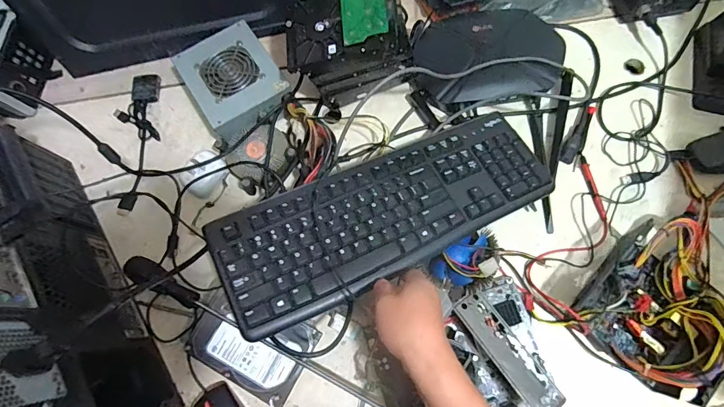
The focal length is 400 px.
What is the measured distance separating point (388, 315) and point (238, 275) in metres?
0.177

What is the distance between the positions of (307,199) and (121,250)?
29.1 cm

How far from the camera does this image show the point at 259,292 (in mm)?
443

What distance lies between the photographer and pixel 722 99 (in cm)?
56.3

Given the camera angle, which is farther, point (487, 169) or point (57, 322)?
point (487, 169)

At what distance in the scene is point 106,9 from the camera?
0.603 metres

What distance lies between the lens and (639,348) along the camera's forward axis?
505 mm

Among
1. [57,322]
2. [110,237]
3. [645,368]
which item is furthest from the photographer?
[110,237]

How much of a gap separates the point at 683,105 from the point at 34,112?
101.2 centimetres

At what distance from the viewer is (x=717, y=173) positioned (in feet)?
1.811

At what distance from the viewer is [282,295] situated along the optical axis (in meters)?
0.443

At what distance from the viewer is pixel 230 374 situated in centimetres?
50.2

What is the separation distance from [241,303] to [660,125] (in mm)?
635

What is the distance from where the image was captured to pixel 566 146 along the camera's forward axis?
1.894ft

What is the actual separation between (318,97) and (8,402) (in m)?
0.480

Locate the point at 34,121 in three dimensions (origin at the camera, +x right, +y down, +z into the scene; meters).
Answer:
(-0.514, -0.129, 0.663)

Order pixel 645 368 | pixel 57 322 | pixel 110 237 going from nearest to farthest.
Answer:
1. pixel 57 322
2. pixel 645 368
3. pixel 110 237

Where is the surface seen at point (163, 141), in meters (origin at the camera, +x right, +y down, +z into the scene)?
(-0.308, -0.097, 0.645)

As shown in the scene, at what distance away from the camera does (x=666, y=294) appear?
50.2 cm

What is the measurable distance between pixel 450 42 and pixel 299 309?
460mm

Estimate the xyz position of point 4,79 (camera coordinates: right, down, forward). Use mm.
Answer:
(-524, -183, 621)

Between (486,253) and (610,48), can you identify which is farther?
(610,48)

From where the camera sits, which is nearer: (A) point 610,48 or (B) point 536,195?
(B) point 536,195
